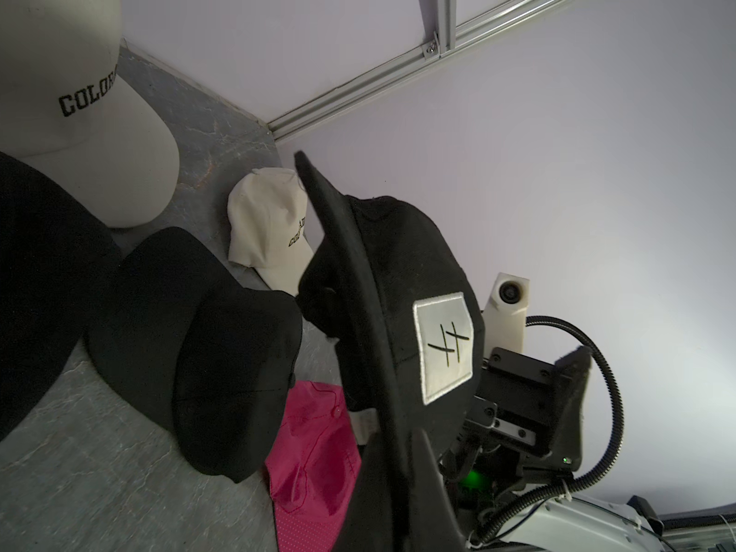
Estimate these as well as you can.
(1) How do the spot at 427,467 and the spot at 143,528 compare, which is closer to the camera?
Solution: the spot at 427,467
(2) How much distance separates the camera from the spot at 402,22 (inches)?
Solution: 20.3 inches
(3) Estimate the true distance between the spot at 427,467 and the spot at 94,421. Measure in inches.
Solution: 11.0 inches
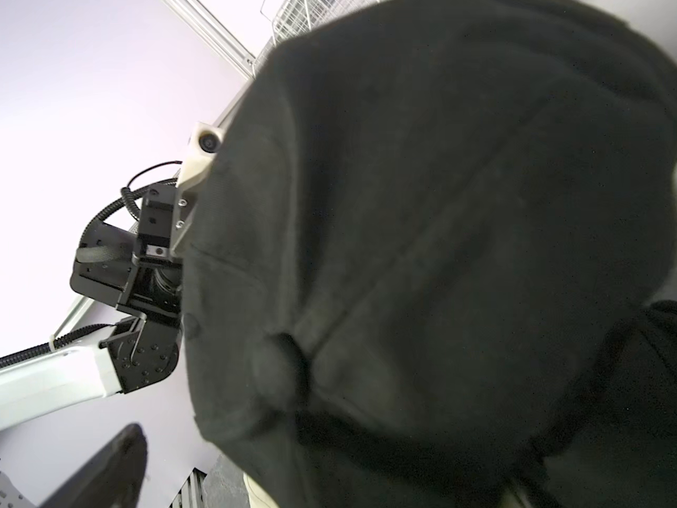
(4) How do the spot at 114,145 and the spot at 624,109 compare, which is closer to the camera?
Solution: the spot at 624,109
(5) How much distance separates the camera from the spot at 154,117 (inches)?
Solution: 26.3 inches
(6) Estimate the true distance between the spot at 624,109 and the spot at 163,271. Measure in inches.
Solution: 10.9 inches
